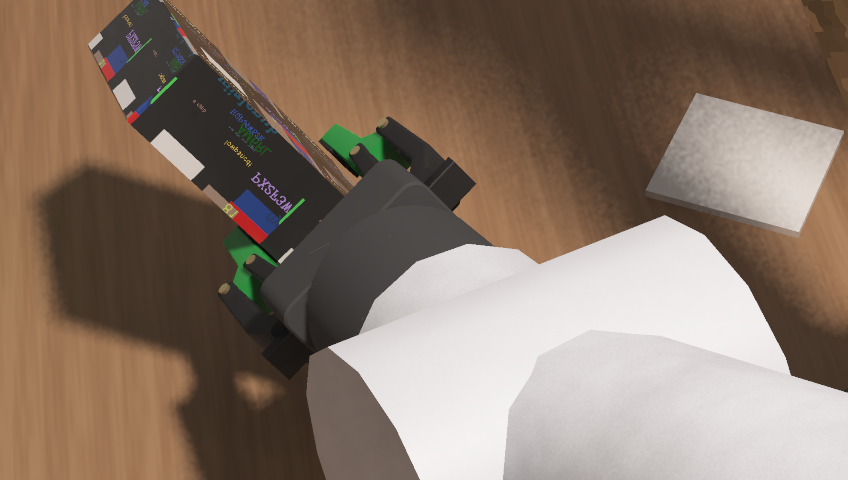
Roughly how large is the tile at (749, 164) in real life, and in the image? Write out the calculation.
Real span ≈ 7.3 cm
Endpoints: (670, 143), (821, 184)
Span in pixels = √((821 − 670)² + (184 − 143)²) = 156 px
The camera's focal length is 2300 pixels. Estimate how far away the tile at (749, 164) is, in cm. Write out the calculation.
Depth = focal length × real span / span in pixels = 2300 × 7.3 / 156 = 107.6 cm
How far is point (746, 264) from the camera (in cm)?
102.9
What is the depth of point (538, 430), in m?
0.627
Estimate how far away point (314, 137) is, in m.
1.096
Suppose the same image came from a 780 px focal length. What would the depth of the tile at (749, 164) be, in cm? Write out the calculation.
Depth = focal length × real span / span in pixels = 780 × 7.3 / 156 = 36.5 cm
